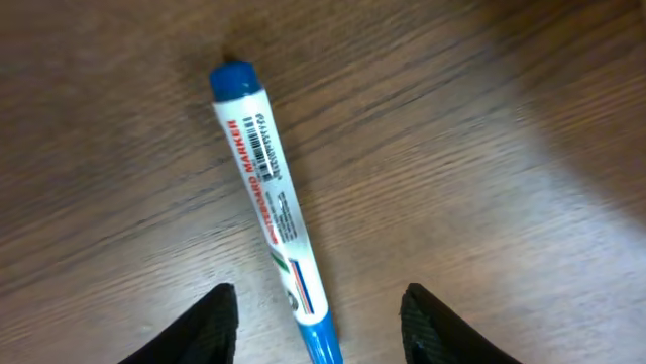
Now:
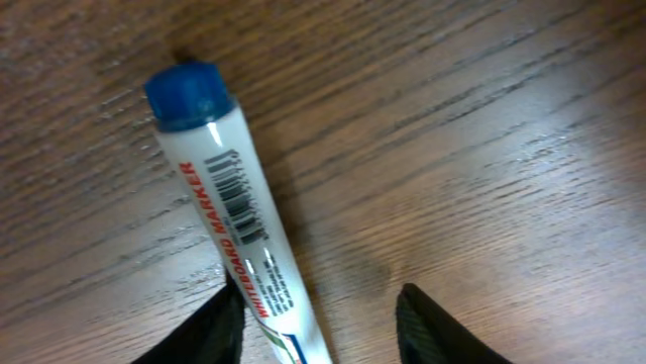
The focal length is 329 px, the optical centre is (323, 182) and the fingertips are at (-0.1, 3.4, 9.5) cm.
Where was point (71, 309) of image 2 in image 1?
[133, 247]
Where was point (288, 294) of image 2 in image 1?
[293, 226]
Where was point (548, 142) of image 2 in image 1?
[477, 120]
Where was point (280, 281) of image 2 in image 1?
[287, 214]
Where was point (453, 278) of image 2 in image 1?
[420, 231]
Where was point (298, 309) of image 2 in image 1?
[300, 240]
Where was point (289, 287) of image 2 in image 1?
[294, 220]
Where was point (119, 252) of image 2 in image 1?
[173, 199]
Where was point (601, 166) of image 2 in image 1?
[519, 140]
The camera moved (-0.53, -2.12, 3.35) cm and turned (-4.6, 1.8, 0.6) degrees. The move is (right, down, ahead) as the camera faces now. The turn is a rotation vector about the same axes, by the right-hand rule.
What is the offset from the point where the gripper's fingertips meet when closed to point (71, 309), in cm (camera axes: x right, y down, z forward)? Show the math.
Match in image 1: (133, 247)
Lens distortion: small
Without the rotation = (133, 247) rotated by (4.6, -1.8, -0.6) degrees = (122, 223)
Disparity in y = 223 - 309 = -86 px
Pixels from centre = 223 - 182 = 41 px
Depth = (focal length * move down - pixels from centre * move ahead) / disparity = (329 * (-2.12) - 41 * 3.35) / (-86) = (-697.48 - 137.35) / (-86) = -834.83 / (-86) = 9.7 cm
Right of the camera ~ -7.6 cm
Down from the camera ~ 3.8 cm
From the fingertips = (right, down, depth) - fingertips = (-7.6, 3.8, 9.7) - (-0.1, 3.4, 9.5) = (-7.5, 0.4, 0.2) cm
Between the fingers? no
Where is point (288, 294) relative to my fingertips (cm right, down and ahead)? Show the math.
Match in image 1: (293, 226)
Lens distortion: small
Without the rotation = (293, 226) rotated by (4.6, -1.8, -0.6) degrees = (283, 200)
Disparity in y = 200 - 294 = -94 px
Pixels from centre = 200 - 182 = 18 px
Depth = (focal length * move down - pixels from centre * move ahead) / disparity = (329 * (-2.12) - 18 * 3.35) / (-94) = (-697.48 - 60.3) / (-94) = -757.78 / (-94) = 8.1 cm
Right of the camera = (x - centre x) * depth / focal length = (288 - 323) * 8.1 / 329 = -0.9 cm
Down from the camera = (y - centre y) * depth / focal length = (294 - 182) * 8.1 / 329 = 2.8 cm
From the fingertips = (right, down, depth) - fingertips = (-0.9, 2.8, 8.1) - (-0.1, 3.4, 9.5) = (-0.8, -0.6, -1.4) cm
Between the fingers? maybe
